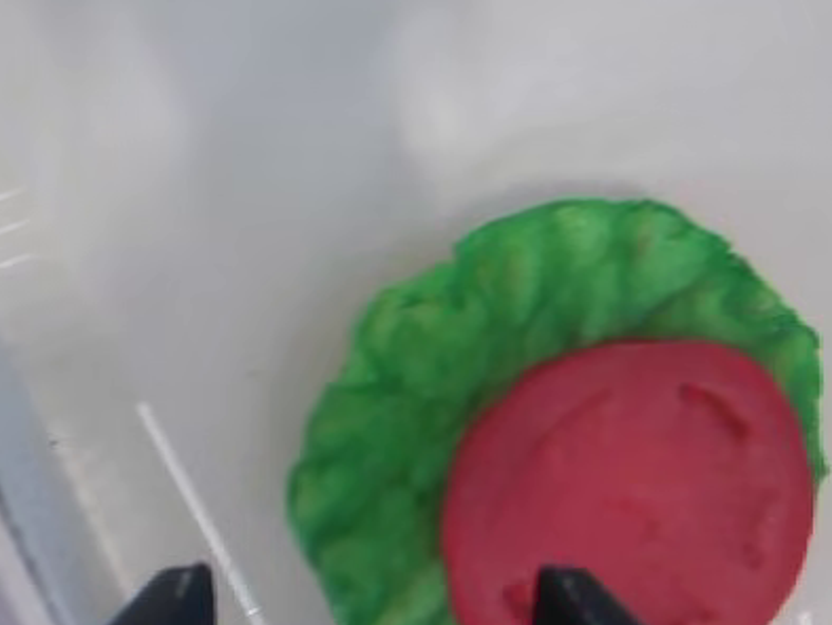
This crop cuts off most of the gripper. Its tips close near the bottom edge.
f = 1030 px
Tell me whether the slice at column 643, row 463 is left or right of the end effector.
right
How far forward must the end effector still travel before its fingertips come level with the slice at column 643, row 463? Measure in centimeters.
8.7
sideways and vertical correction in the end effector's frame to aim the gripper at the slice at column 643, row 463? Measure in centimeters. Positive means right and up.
(5.6, -2.5)
